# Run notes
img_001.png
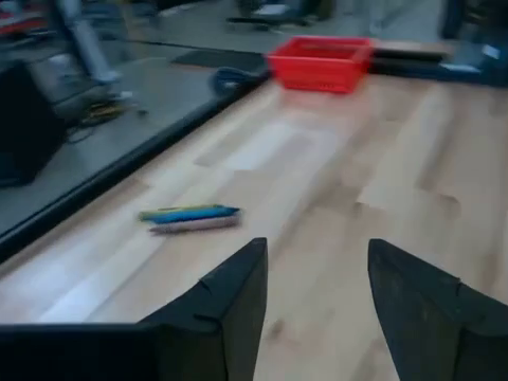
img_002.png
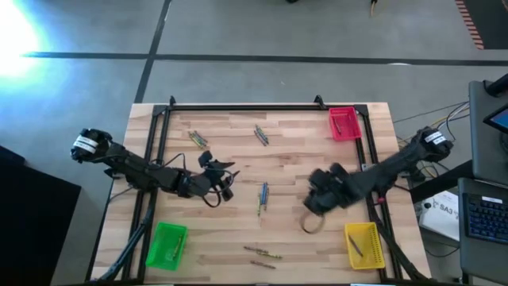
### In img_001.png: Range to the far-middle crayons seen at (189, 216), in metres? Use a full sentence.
As far as I can tell, the far-middle crayons seen at (189, 216) are 0.353 meters from the camera.

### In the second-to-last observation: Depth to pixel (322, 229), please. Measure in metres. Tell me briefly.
Pixel (322, 229) is at a depth of 0.317 meters.

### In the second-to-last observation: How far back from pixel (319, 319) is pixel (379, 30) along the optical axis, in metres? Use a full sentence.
Taking pixel (319, 319) as the reference, pixel (379, 30) is farther away by 3.058 meters.

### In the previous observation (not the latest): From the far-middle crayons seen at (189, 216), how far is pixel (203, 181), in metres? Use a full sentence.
Taking depth into account, the far-middle crayons seen at (189, 216) and pixel (203, 181) are 0.068 meters apart.

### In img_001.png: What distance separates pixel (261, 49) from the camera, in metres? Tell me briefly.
The camera is separated from pixel (261, 49) by 3.432 meters.

